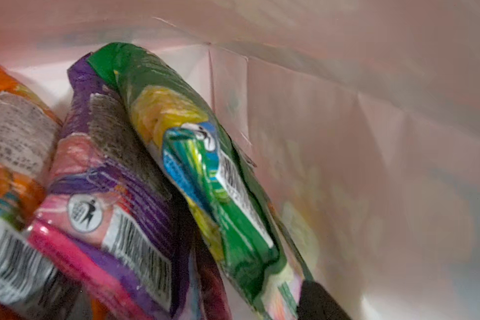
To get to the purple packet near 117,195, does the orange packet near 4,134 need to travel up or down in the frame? down
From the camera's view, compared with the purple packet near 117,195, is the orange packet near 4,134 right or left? left
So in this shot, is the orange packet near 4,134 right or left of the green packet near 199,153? left
